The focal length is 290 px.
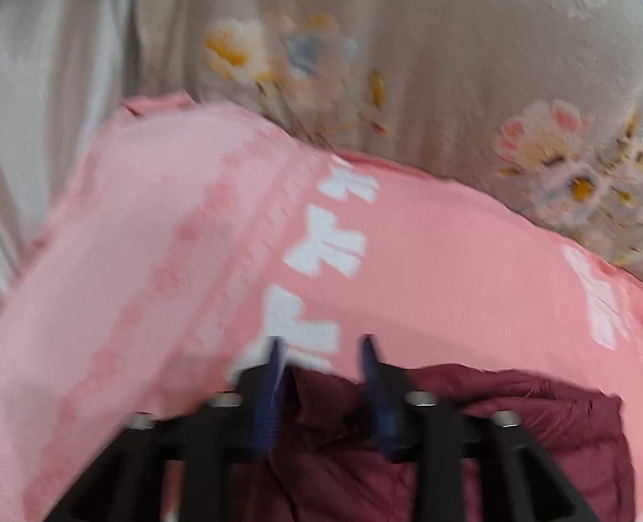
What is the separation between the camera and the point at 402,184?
498 millimetres

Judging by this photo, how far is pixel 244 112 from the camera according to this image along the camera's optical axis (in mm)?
474

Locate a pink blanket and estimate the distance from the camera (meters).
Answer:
(458,259), 0.400 meters

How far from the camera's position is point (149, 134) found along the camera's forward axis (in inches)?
14.15

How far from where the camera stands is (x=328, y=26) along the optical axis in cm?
33.3

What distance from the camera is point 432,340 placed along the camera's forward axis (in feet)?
1.003

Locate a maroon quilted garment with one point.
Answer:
[333,483]

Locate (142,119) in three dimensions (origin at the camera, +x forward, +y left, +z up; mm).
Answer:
(378, 303, 245)

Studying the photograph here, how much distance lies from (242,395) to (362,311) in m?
0.250

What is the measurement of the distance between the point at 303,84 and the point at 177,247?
13.76 inches

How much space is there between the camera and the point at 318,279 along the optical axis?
0.333 meters

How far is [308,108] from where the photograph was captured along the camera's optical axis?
0.478 meters

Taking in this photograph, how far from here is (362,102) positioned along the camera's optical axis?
0.440 meters

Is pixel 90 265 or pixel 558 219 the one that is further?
pixel 558 219

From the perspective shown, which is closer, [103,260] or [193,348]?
[193,348]

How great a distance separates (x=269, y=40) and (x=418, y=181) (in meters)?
0.374

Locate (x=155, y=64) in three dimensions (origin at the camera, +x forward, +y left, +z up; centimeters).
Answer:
(34.5, 28.2, 34.0)

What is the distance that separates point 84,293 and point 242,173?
254mm

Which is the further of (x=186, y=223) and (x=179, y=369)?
(x=186, y=223)
